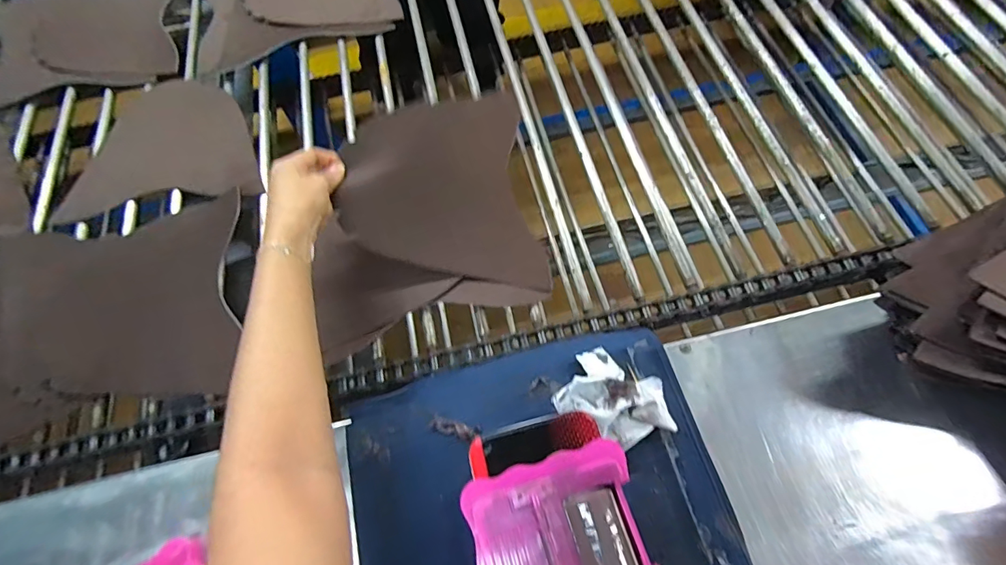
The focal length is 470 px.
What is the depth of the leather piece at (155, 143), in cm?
63.3
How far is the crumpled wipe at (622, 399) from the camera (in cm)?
41.4
